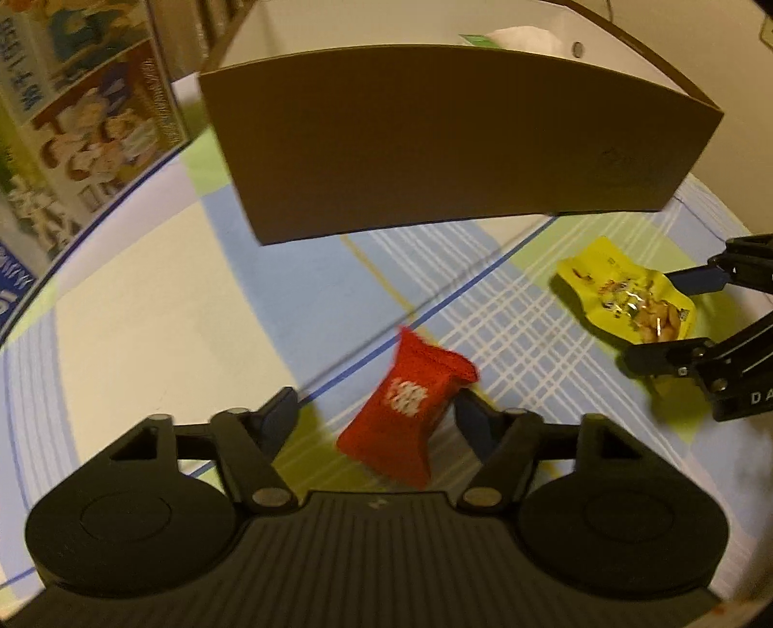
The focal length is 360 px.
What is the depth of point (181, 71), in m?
0.975
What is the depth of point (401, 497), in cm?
6.1
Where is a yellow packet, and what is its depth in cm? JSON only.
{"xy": [629, 299], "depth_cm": 17.6}
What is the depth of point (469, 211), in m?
0.215
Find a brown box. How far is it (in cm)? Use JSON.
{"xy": [352, 114], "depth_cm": 14.4}
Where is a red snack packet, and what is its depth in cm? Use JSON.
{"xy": [387, 435], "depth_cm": 14.7}
